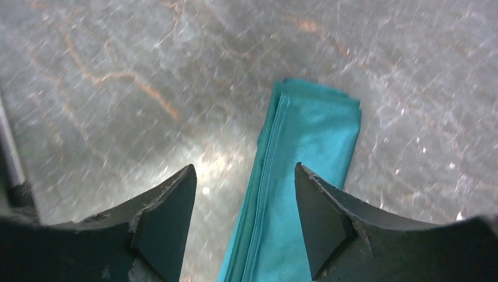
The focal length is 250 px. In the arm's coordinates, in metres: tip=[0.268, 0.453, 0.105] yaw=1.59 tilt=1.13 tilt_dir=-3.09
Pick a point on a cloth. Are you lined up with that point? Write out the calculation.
Cloth: pixel (308, 135)
Spot straight below the gripper: (251, 181)
Error right in the image: about 0.051 m
Error up in the image: about 0.040 m
Image right, in the arm's axes = (cos(yaw), sin(yaw)) = (cos(1.59), sin(1.59)) = (-0.019, 1.000)
Image up, in the arm's axes = (-sin(yaw), cos(yaw)) = (-1.000, -0.019)
Move = error right * image right + error up * image up = 0.051 * (-0.019, 1.000) + 0.040 * (-1.000, -0.019) = (-0.041, 0.050) m
Goal = tip + move = (0.268, 0.453) + (-0.041, 0.050) = (0.227, 0.503) m
Length of the move = sqrt((-0.041)^2 + 0.050^2) = 0.065 m
Lined up (within 0.02 m)? 0.065 >= 0.02, so no
